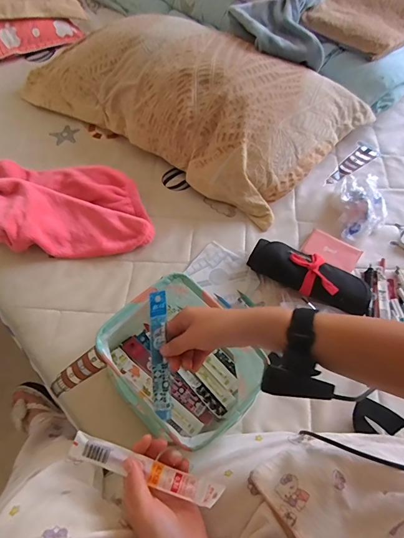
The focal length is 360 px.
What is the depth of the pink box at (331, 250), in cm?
68.3
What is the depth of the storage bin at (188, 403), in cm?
52.0
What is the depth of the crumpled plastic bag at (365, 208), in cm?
72.3
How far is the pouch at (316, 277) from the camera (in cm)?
63.6
